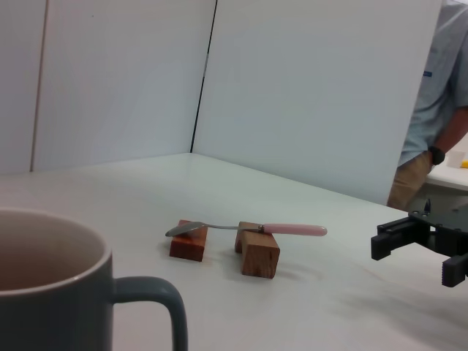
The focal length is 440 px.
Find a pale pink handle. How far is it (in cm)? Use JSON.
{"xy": [297, 229], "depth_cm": 42.0}
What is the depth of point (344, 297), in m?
0.384
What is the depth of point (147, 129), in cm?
75.8
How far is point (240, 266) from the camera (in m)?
0.396
